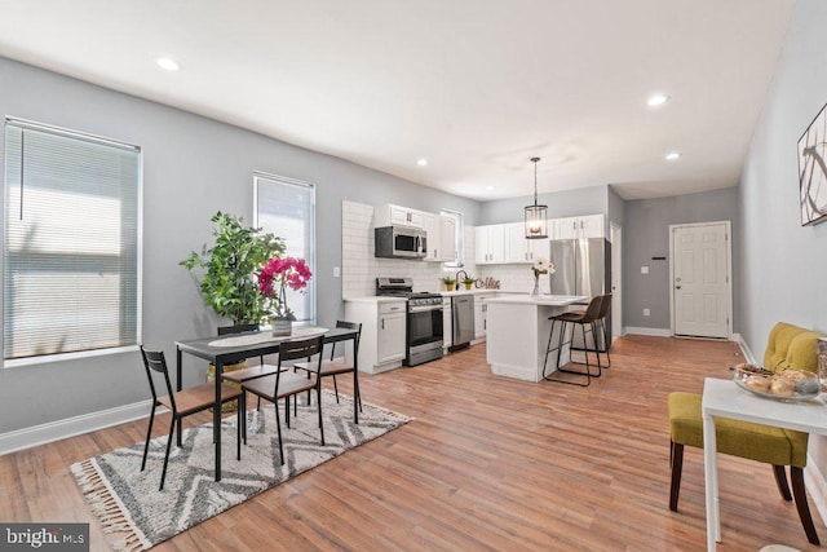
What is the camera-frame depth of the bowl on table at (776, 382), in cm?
150.1
